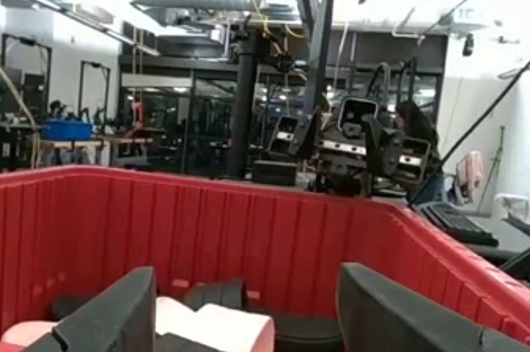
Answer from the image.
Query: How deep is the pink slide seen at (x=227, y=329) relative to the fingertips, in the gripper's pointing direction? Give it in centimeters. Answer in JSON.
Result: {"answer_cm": 31.3}
